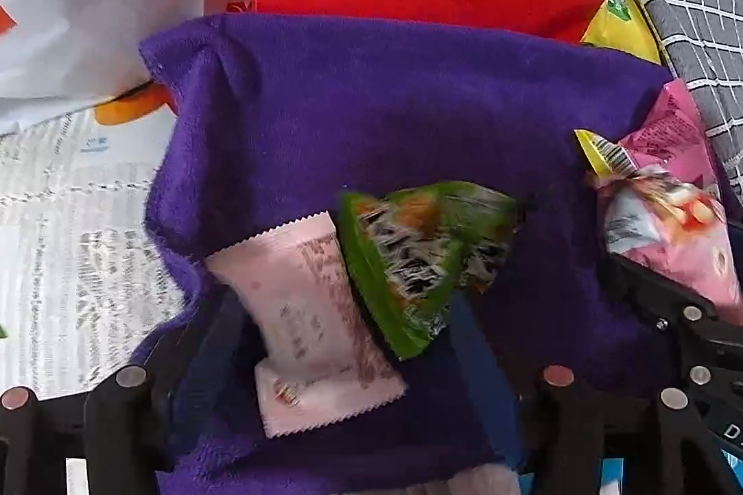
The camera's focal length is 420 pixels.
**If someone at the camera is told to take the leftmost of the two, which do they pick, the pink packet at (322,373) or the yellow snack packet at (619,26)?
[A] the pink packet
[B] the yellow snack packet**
A

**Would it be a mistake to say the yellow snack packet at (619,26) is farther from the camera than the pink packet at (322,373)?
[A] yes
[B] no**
B

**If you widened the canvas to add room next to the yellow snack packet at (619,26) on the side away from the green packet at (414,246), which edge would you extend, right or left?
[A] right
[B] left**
A

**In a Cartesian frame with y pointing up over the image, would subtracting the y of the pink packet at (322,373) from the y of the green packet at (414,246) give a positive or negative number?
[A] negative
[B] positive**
B

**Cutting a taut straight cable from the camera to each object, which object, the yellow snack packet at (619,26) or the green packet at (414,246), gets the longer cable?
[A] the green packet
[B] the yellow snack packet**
B

